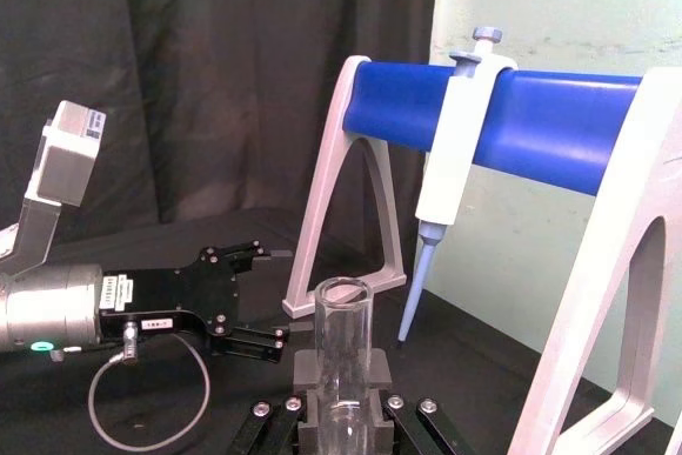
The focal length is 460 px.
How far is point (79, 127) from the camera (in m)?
0.238
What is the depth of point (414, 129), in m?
0.387
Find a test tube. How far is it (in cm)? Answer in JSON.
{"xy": [343, 343], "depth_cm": 13.5}
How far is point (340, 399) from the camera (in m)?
0.140
